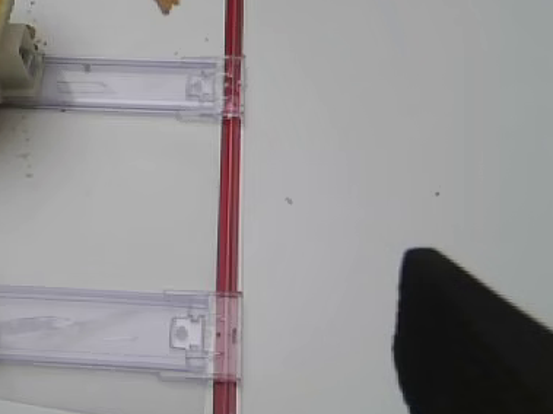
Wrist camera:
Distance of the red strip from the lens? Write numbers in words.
Fifteen inches
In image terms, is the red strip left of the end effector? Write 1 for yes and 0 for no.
0
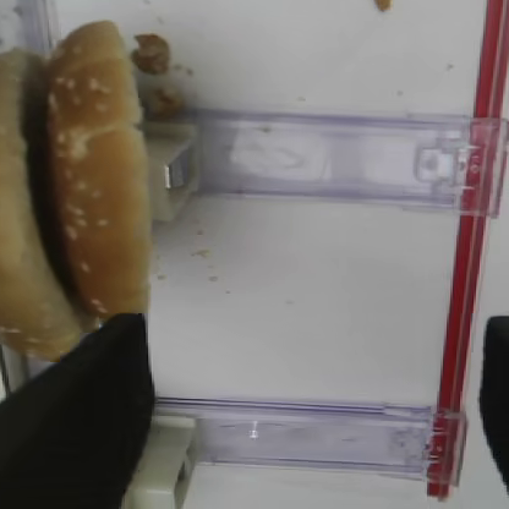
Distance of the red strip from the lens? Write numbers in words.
Nine inches
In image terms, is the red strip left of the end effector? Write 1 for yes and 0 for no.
0
